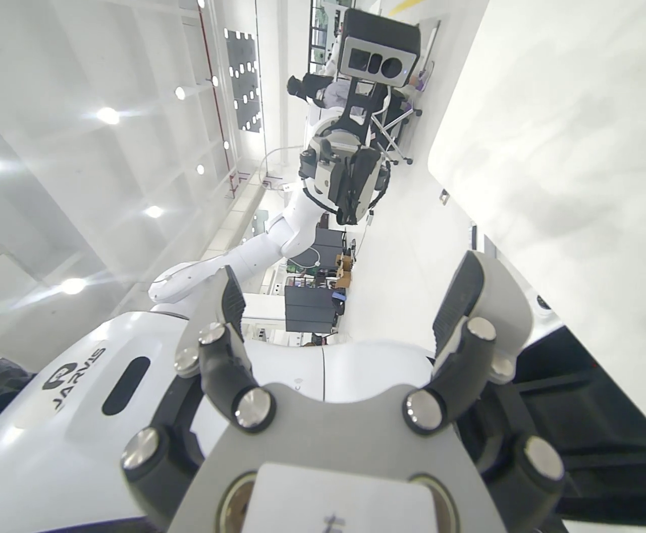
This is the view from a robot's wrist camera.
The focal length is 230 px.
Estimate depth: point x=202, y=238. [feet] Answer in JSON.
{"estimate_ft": 20.0}
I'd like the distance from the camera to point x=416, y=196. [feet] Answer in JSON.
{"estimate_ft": 7.3}
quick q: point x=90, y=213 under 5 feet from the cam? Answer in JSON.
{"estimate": false}
